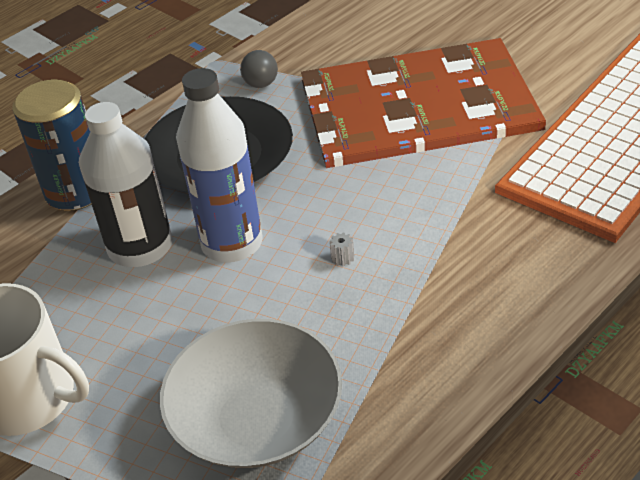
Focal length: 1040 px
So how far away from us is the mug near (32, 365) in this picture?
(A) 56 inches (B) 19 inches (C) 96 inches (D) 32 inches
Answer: D
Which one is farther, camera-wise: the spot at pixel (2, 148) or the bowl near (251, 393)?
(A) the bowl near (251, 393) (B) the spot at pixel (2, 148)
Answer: B
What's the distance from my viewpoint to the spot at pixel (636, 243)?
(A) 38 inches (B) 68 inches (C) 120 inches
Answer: A
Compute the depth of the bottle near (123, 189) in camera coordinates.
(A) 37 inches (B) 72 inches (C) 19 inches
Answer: A
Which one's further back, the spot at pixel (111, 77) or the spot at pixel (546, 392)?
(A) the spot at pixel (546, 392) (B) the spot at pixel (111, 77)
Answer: B
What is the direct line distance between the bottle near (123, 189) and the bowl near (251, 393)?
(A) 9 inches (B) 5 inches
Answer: A
